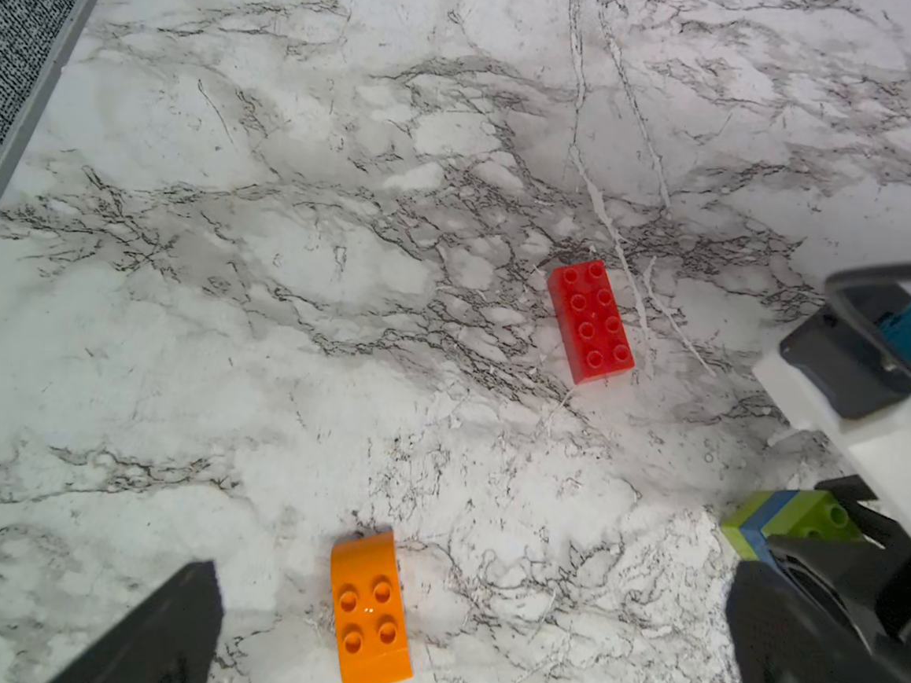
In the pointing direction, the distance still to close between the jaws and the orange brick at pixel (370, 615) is 9.2 cm.
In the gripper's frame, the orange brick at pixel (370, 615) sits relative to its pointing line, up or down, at 15.0 cm down.
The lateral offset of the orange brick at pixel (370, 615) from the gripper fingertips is 4.4 cm left.
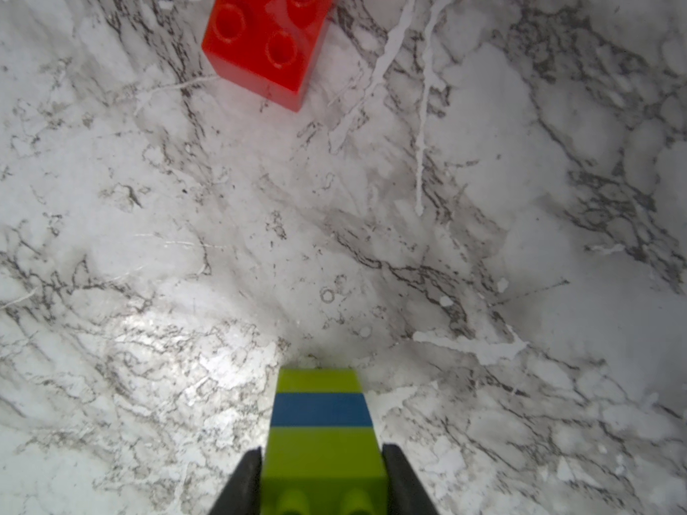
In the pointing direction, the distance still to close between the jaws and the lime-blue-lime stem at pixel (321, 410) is 1.6 cm.
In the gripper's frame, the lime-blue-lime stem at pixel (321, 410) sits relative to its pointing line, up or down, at 0.6 cm up.
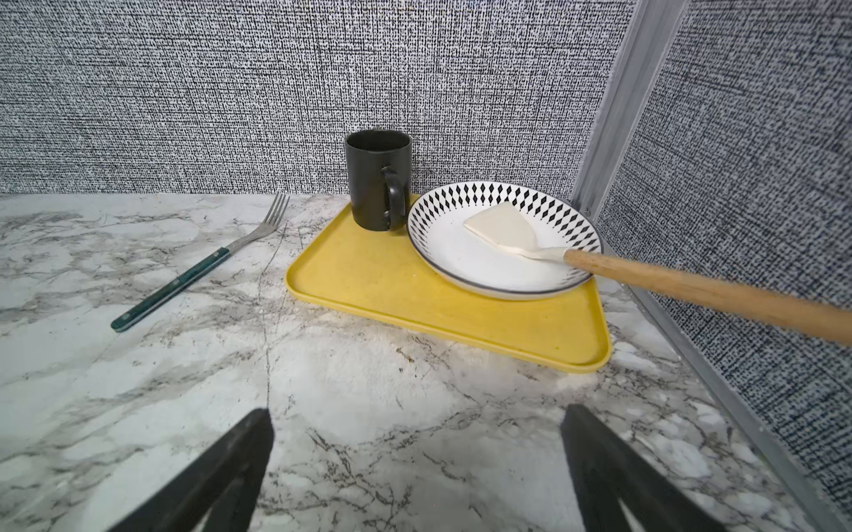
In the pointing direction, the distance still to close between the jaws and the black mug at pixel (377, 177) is 27.9 cm.
